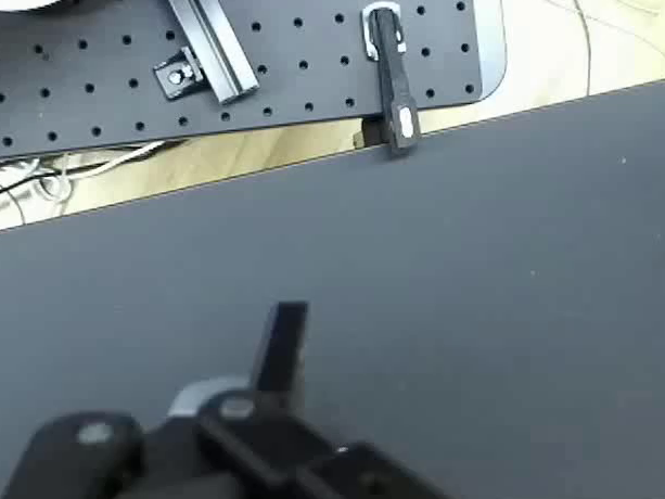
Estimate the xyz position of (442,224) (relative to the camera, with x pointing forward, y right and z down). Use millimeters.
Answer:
(619, 86, -20)

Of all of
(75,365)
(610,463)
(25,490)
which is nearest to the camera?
(25,490)

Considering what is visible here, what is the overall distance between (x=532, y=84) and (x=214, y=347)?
1134 millimetres

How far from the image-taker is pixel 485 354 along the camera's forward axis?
0.632m

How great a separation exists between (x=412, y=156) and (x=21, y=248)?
29.8 cm

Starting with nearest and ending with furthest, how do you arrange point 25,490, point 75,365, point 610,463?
point 25,490 → point 75,365 → point 610,463

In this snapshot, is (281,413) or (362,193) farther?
(362,193)

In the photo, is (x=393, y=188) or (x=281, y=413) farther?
(x=393, y=188)

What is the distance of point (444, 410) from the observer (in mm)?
631

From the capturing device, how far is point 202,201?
1.974ft

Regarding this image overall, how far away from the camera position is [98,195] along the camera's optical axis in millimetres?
1231

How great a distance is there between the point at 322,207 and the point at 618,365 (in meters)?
0.276

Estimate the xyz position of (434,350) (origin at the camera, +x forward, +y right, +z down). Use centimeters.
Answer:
(62.8, 8.1, 8.0)

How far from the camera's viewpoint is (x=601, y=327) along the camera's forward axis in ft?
2.094

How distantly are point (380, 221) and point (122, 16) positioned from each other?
240mm

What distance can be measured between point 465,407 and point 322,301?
0.145m

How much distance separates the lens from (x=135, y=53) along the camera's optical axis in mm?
583

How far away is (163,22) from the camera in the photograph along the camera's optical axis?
1.912ft

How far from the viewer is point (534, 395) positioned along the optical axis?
63.8 centimetres

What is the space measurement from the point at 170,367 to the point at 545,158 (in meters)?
0.332

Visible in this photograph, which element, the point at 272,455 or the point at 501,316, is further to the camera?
the point at 501,316

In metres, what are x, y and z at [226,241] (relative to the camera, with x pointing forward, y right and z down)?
(0.606, -0.079, -0.006)

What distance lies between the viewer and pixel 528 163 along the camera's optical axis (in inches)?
24.42
